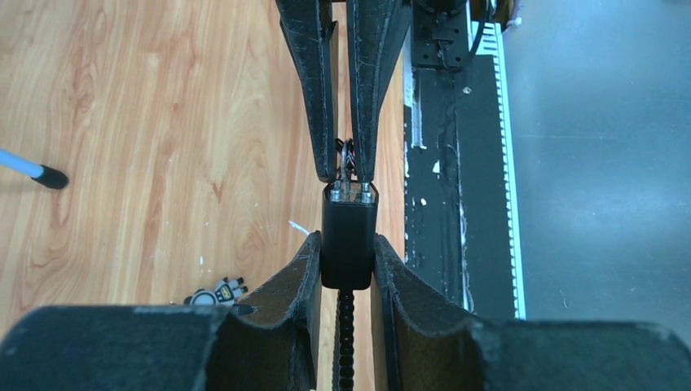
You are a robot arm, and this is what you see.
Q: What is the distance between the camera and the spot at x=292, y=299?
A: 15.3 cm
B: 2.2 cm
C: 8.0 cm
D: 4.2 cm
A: C
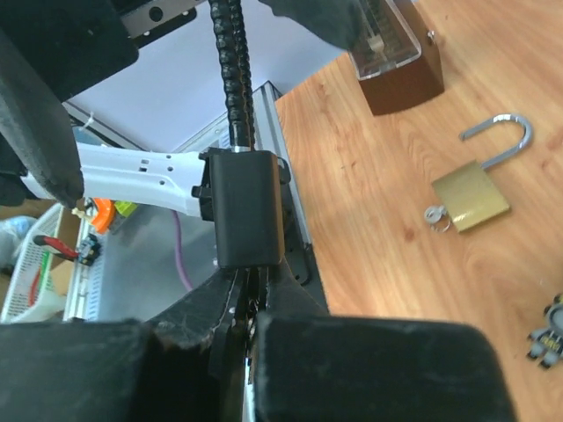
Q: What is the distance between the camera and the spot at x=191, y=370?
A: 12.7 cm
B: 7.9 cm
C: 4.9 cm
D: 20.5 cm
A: C
